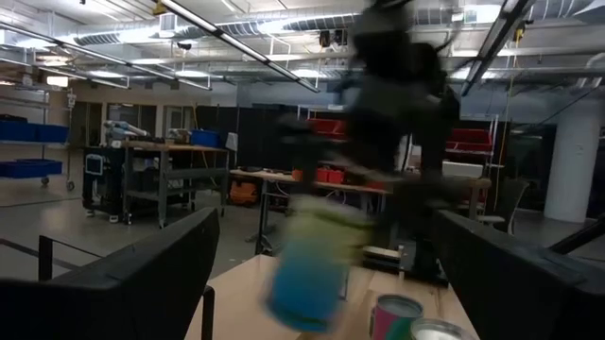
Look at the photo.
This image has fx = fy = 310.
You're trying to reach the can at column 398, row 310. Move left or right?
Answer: right
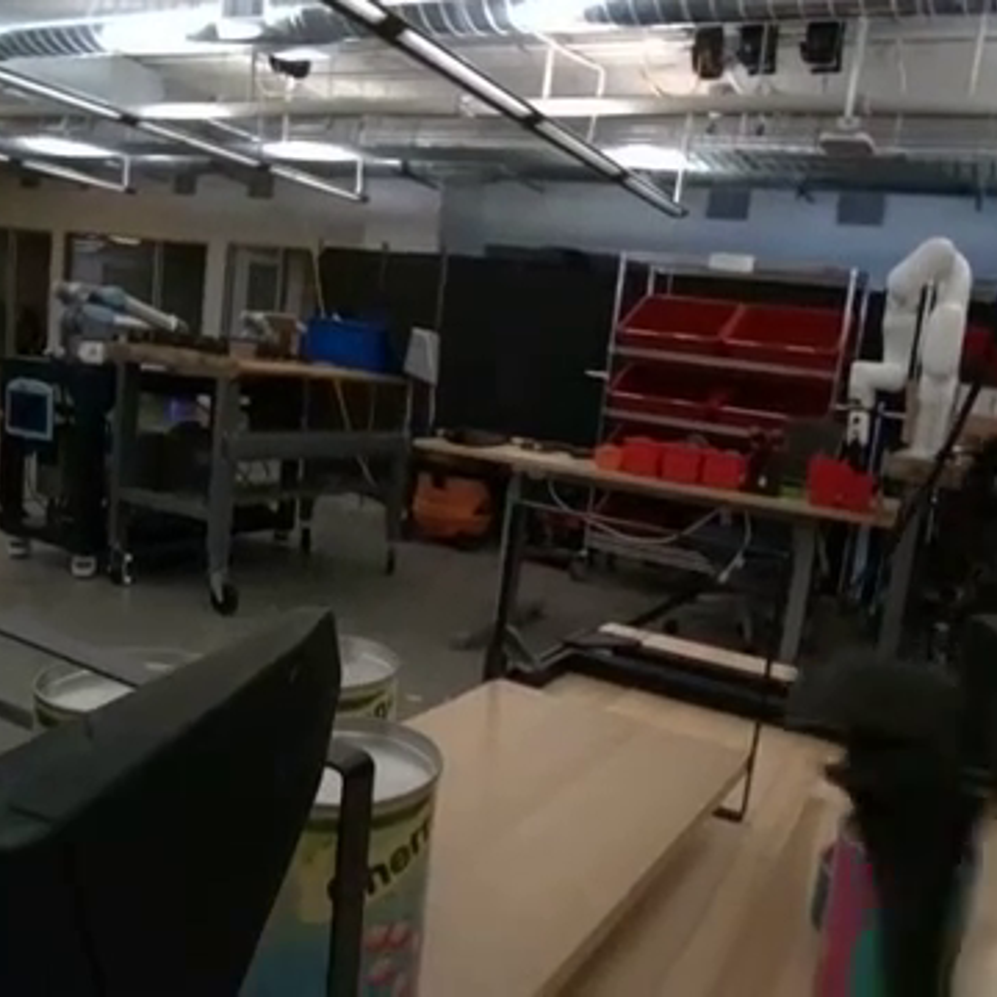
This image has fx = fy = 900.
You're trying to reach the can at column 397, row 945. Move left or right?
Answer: left
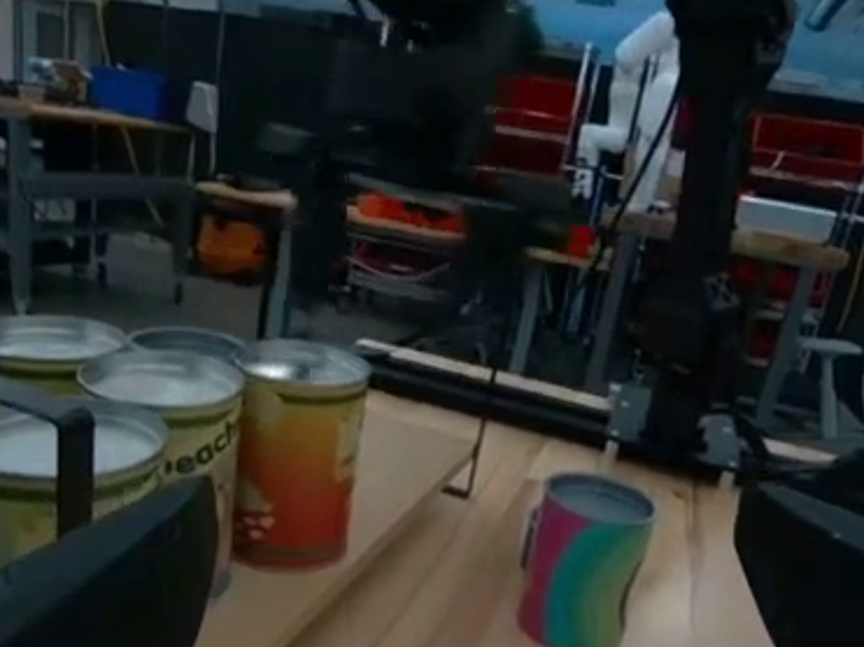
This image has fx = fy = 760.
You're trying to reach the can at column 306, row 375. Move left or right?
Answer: left
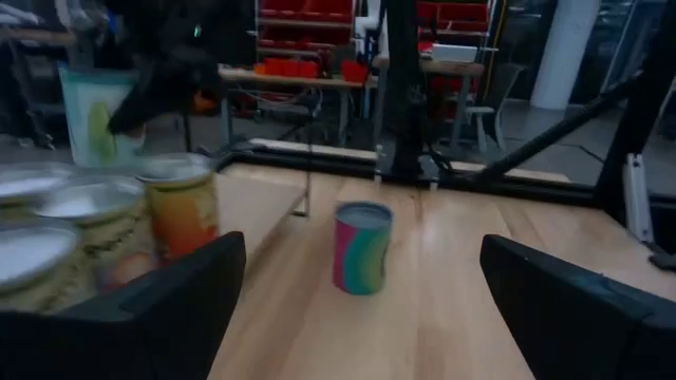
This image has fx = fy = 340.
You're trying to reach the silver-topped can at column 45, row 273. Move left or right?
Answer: left
